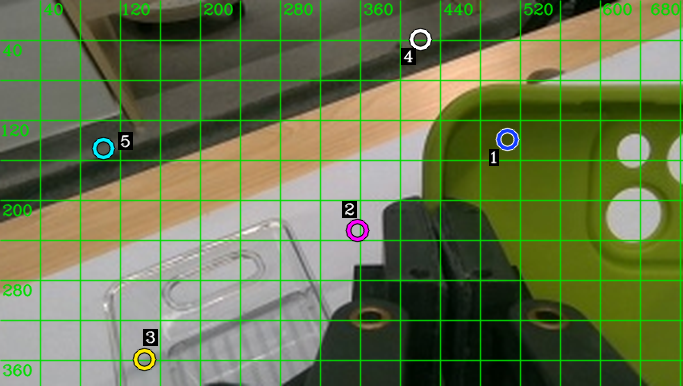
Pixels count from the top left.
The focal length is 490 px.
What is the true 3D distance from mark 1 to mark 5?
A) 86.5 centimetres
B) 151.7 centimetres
B
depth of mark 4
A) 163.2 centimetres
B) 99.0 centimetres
A
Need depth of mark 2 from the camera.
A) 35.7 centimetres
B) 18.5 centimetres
A
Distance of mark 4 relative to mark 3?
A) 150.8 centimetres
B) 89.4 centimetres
A
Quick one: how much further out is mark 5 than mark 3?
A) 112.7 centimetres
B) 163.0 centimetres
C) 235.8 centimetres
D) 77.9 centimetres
A
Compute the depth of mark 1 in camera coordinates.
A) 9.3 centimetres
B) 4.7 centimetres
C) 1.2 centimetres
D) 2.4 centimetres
A
